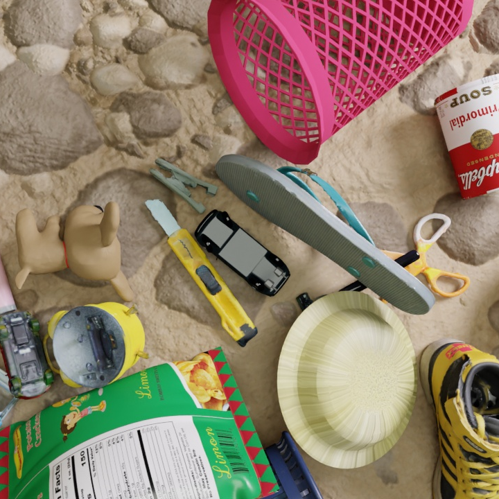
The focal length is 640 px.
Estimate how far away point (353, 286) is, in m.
0.690
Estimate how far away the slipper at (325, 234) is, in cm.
65.7
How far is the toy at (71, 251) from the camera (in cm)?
64.5
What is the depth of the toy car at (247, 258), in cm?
68.8
